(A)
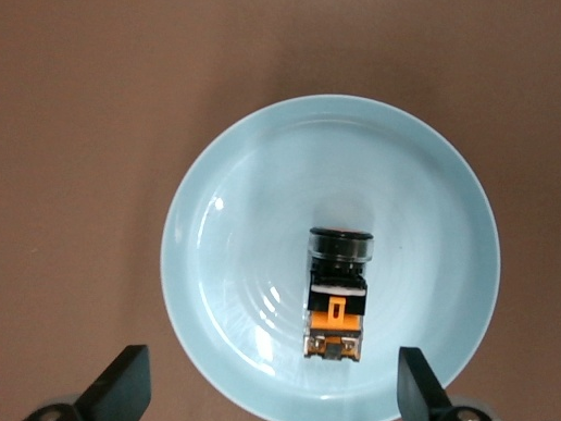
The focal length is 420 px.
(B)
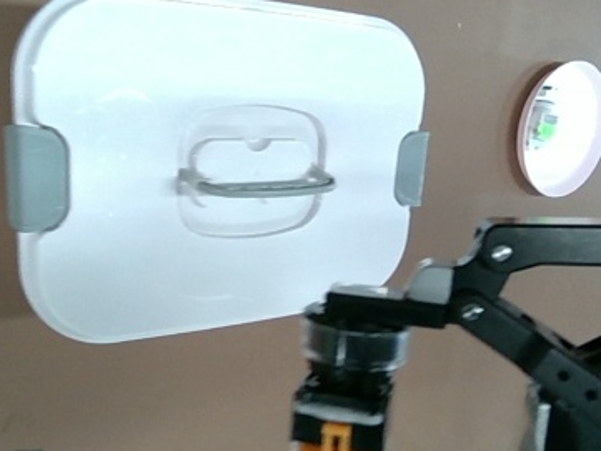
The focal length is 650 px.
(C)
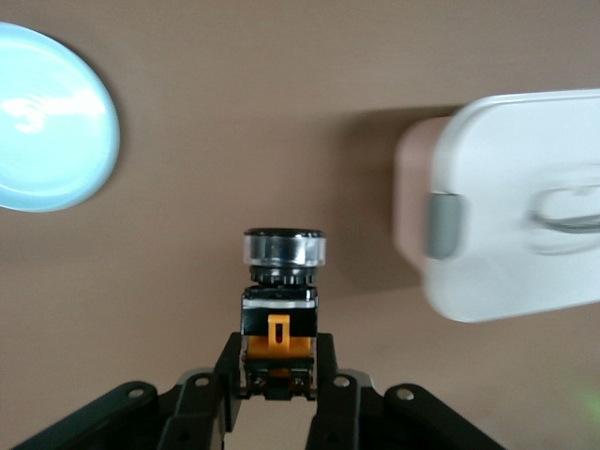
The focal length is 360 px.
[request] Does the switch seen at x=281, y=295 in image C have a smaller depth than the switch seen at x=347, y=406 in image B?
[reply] yes
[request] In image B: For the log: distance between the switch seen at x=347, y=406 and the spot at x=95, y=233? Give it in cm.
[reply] 26.3 centimeters
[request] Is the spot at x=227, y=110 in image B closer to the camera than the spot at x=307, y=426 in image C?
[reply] yes
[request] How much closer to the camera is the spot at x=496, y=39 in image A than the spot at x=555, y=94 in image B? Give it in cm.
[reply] 62.3 centimeters
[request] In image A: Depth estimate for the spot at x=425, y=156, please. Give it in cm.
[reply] 23.2 centimeters
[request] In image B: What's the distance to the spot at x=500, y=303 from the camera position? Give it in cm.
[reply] 21.5 centimeters
